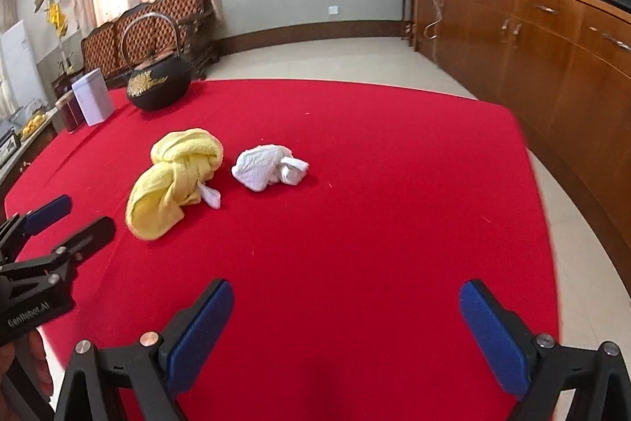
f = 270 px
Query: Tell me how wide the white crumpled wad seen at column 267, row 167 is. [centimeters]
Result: Somewhere near 3.6 cm.
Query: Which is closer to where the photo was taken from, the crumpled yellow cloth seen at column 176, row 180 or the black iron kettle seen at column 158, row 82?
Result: The crumpled yellow cloth, I think.
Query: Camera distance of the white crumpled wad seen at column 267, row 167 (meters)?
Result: The depth is 0.227 m.
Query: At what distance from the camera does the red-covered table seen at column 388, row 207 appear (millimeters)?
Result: Its depth is about 222 mm.
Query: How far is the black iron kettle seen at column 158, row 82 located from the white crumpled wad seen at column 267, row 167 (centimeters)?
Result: About 34.8 cm.
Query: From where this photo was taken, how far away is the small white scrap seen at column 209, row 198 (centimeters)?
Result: I'd estimate 22.6 cm.
